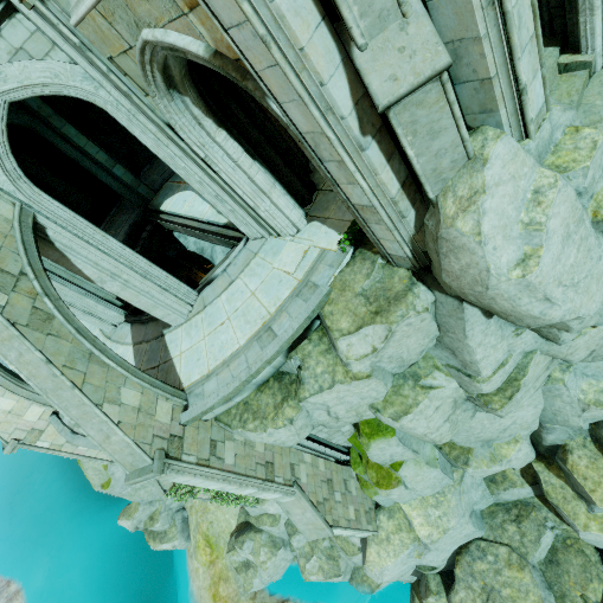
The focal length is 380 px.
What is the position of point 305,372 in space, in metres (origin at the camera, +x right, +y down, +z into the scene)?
(0.07, 1.51, 8.13)

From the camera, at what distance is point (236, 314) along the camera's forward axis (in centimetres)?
929

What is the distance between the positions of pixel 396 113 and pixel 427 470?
36.3 ft

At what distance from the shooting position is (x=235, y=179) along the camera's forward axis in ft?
26.7

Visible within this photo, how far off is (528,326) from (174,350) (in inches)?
319

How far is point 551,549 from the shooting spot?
40.7 feet

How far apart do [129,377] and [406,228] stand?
6138mm

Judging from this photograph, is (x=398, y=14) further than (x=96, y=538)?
No

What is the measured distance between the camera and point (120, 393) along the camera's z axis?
296 inches

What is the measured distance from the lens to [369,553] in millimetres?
14167

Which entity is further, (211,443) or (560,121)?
(211,443)

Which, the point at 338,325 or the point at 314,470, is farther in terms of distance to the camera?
the point at 314,470

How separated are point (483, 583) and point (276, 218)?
521 inches

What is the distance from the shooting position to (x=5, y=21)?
5.98 metres

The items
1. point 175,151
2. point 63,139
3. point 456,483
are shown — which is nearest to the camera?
point 175,151

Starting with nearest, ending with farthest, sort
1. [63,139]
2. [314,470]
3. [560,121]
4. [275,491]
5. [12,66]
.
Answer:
[560,121] → [12,66] → [275,491] → [314,470] → [63,139]

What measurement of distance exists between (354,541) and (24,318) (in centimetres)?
1659

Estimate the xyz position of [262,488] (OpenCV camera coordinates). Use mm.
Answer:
(-1021, 4848, 9958)

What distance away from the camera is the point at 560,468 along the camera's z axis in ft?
38.2

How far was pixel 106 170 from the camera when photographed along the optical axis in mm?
15236

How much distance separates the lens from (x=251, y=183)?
8.28m

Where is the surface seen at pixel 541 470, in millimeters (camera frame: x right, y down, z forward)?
(7515, 5284, 12057)

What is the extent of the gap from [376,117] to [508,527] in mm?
14146
